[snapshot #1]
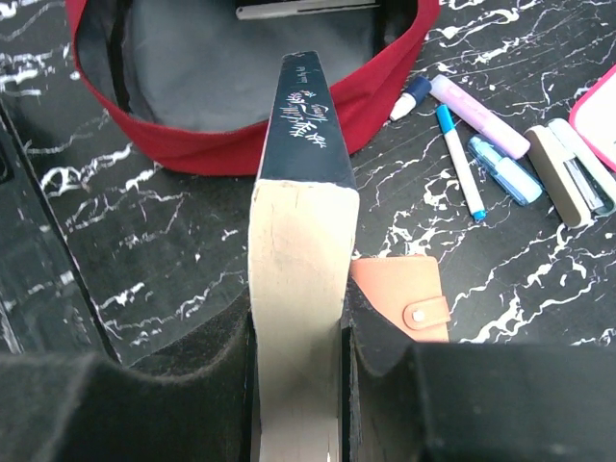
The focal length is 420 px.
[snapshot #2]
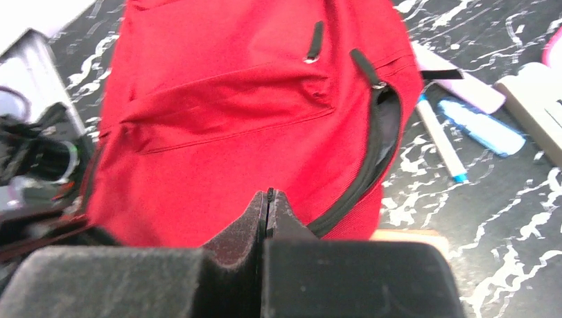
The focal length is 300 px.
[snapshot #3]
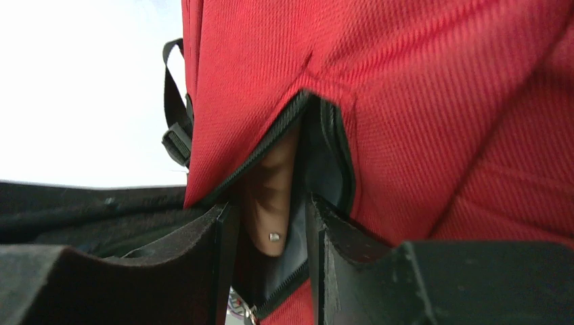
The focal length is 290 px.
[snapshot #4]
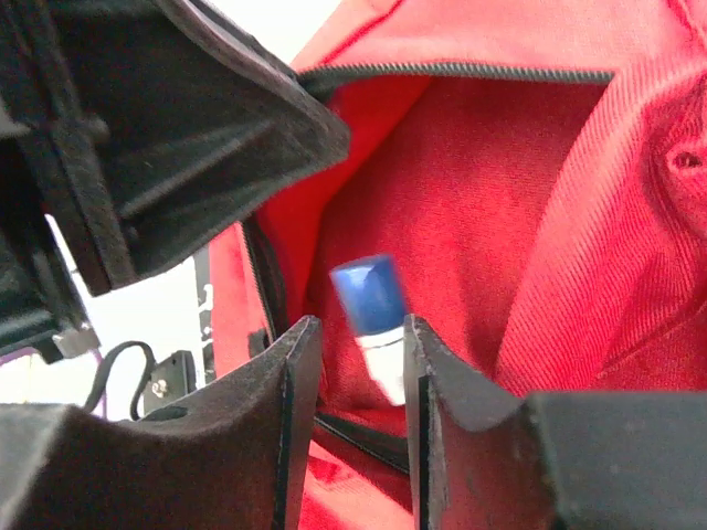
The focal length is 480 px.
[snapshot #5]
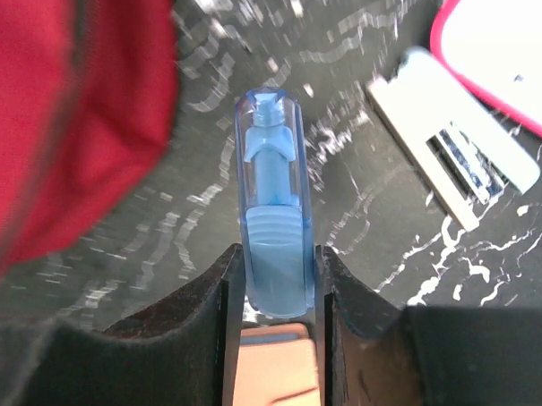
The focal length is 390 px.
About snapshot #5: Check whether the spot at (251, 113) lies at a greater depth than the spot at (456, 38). no
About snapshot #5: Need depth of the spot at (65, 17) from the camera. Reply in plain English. The camera is separated from the spot at (65, 17) by 0.158 m.
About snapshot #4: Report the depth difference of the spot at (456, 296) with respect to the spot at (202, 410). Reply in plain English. The difference in camera distance, the spot at (456, 296) minus the spot at (202, 410), is 0.131 m.
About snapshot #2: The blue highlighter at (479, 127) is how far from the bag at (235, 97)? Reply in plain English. A straight line from the bag at (235, 97) to the blue highlighter at (479, 127) would be 0.243 m long.
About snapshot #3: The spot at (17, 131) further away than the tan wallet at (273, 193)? yes
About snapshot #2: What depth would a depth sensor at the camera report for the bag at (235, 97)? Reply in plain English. The bag at (235, 97) lies at roughly 0.283 m from the camera.
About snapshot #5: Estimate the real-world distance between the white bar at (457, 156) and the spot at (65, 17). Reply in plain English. The actual distance between the white bar at (457, 156) and the spot at (65, 17) is close to 0.200 m.
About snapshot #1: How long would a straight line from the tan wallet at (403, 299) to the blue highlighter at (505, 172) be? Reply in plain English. A straight line from the tan wallet at (403, 299) to the blue highlighter at (505, 172) would be 0.163 m long.
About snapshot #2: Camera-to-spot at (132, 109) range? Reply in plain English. The depth of the spot at (132, 109) is 0.296 m.
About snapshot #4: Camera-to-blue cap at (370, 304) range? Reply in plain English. The camera is separated from the blue cap at (370, 304) by 0.156 m.
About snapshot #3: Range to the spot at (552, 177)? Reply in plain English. From the lens, the spot at (552, 177) is about 0.063 m away.
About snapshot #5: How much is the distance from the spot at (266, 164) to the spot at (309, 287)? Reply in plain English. The vector from the spot at (266, 164) to the spot at (309, 287) has a length of 0.047 m.
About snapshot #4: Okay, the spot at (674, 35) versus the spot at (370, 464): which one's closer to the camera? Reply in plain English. Between the spot at (674, 35) and the spot at (370, 464), the one that comes first in depth is the spot at (674, 35).
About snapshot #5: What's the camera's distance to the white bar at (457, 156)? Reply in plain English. Measured from the camera, the white bar at (457, 156) is 0.214 m away.
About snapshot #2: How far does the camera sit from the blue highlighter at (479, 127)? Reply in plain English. The distance between the lens and the blue highlighter at (479, 127) is 0.294 m.
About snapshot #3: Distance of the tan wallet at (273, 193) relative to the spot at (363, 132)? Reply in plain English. Between the spot at (363, 132) and the tan wallet at (273, 193), the distance is 0.067 m.
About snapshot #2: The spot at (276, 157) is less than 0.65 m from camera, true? yes
